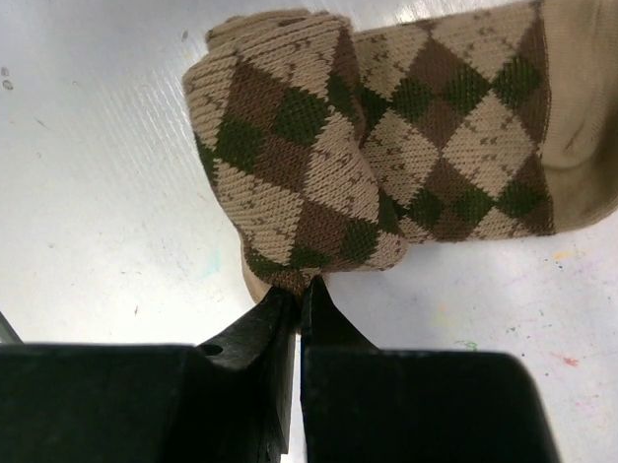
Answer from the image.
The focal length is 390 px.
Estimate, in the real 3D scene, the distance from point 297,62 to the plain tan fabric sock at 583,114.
8.8 cm
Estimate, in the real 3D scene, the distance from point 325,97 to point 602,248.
11.9 cm
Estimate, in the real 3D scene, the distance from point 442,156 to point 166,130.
10.8 cm
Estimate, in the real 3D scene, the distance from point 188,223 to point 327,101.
9.5 cm
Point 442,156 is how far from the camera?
12.9 cm
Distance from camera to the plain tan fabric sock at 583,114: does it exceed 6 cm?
yes
